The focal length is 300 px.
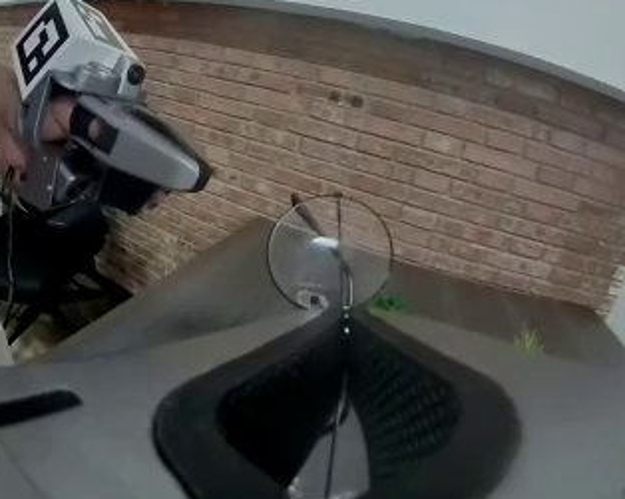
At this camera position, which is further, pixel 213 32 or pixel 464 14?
pixel 213 32

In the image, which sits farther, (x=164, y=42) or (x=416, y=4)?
(x=164, y=42)

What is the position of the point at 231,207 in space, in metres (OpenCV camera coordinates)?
(-0.295, -0.144, 1.082)

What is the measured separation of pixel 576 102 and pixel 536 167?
0.23m

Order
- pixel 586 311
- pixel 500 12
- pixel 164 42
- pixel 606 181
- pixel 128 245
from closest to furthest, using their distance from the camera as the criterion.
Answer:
pixel 500 12, pixel 606 181, pixel 586 311, pixel 164 42, pixel 128 245

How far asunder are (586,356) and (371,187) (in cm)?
75.6

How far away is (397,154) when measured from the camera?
2.700ft

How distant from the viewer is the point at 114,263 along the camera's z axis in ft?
4.81

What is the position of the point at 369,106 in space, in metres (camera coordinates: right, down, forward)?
(0.164, -0.413, 0.793)

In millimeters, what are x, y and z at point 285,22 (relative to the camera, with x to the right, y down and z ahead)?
(-102, -699, 764)

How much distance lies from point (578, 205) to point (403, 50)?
0.71 meters

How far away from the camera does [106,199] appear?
25.1 cm

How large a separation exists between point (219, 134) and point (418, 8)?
76.3cm

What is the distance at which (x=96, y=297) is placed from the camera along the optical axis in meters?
1.44

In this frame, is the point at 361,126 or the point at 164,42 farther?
the point at 164,42

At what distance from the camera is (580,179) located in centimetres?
67.4

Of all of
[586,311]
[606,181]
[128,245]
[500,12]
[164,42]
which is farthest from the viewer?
[128,245]

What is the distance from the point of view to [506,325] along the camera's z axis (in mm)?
702

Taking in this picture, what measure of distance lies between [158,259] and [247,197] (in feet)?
1.94

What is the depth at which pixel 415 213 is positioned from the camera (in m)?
0.88

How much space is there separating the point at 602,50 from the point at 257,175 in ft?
3.56

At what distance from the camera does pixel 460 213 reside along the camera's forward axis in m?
0.83

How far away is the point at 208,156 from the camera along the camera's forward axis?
1.04 metres
